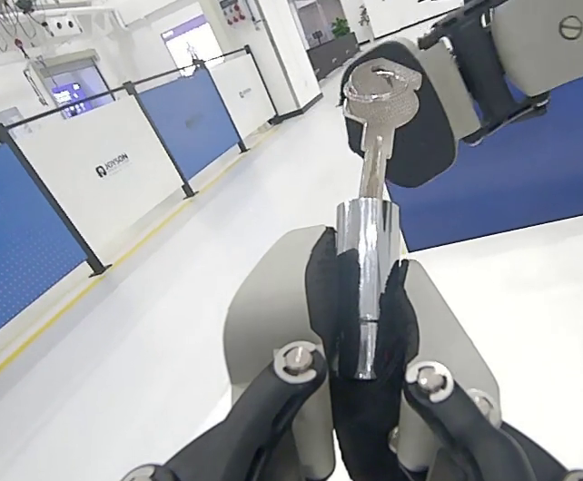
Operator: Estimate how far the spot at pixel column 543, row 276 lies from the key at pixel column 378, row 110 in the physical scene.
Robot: about 0.461 m
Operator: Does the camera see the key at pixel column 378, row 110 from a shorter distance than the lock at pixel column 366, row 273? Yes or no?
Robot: no
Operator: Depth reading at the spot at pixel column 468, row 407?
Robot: about 0.079 m
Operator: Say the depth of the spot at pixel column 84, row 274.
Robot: about 3.563 m
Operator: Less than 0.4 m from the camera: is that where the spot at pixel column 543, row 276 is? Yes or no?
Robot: no
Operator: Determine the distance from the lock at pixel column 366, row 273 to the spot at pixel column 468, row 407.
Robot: about 0.049 m
